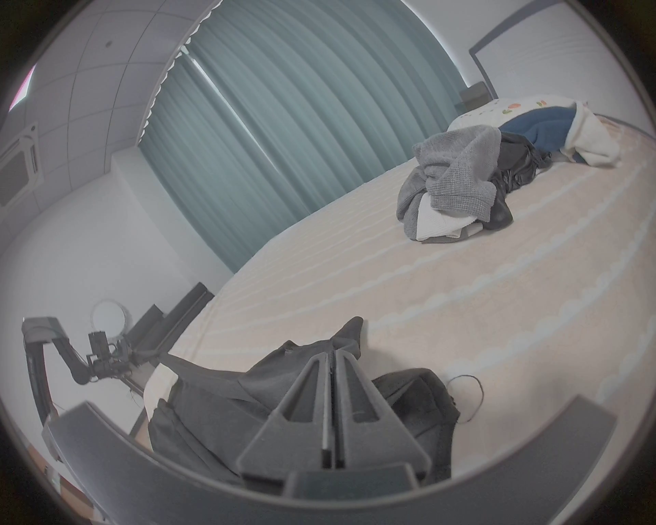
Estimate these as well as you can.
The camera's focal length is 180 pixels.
- measured depth of pixel (x=231, y=144): 133 cm.
- range to pixel (x=270, y=186): 153 cm.
- deeper object, pixel (x=204, y=143) vs pixel (x=439, y=279): Pixel (x=204, y=143).
- spatial distance pixel (x=270, y=186) to pixel (x=231, y=144): 57 cm.
- depth to pixel (x=476, y=296): 15 cm.
